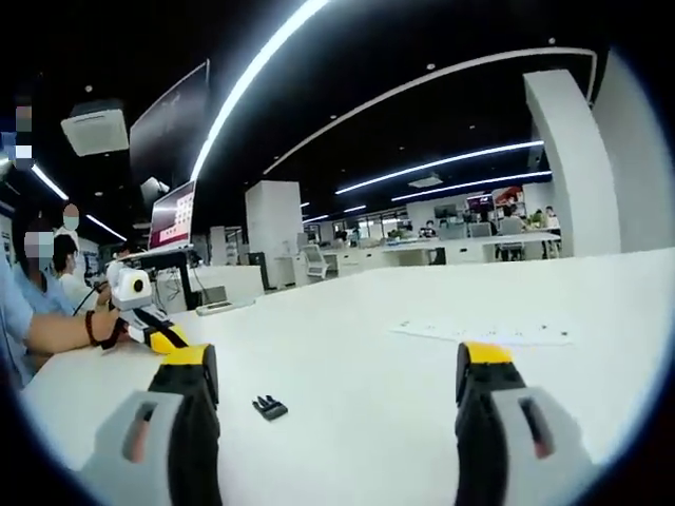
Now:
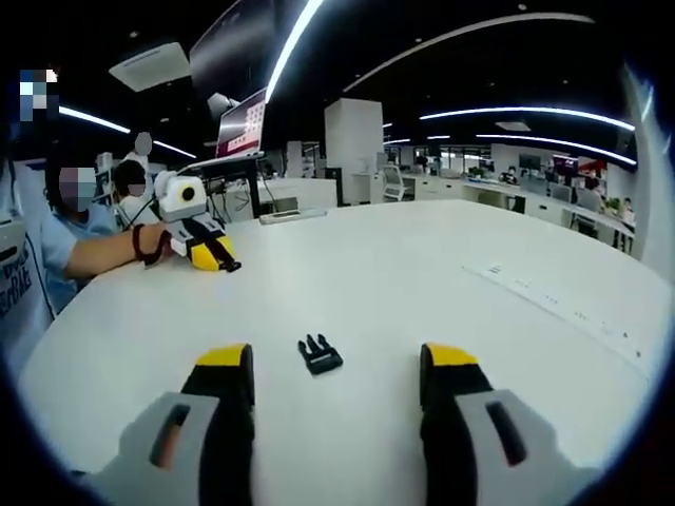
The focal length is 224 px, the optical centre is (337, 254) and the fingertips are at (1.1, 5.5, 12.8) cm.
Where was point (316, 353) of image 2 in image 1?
[267, 407]
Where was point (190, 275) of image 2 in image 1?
[149, 360]
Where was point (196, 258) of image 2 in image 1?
[156, 344]
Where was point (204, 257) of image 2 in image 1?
[163, 343]
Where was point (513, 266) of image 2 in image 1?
[438, 315]
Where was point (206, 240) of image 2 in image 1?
[160, 329]
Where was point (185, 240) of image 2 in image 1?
[142, 328]
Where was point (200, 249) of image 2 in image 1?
[158, 336]
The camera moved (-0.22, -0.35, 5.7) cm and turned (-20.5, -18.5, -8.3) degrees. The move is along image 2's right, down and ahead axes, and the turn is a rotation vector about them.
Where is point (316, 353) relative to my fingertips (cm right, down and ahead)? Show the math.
Match in image 1: (267, 407)
Lens distortion: too large to triangulate
Estimated depth ≈ 12.4 cm
Right of the camera ≈ -1.2 cm
Down from the camera ≈ 5.9 cm
Offset = (right, down, depth) - fingertips = (-1.2, 5.9, 12.4) - (1.1, 5.5, 12.8) = (-2.3, 0.4, -0.4) cm
Would closing now pinch that exact spot? maybe
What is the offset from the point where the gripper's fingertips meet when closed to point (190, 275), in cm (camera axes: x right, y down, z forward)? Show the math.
Match in image 1: (149, 360)
Lens distortion: too large to triangulate
Estimated depth ≈ 24.5 cm
Right of the camera ≈ -19.1 cm
Down from the camera ≈ 2.8 cm
Offset = (right, down, depth) - fingertips = (-19.1, 2.8, 24.5) - (1.1, 5.5, 12.8) = (-20.2, -2.7, 11.7) cm
Would closing now pinch that exact spot? no
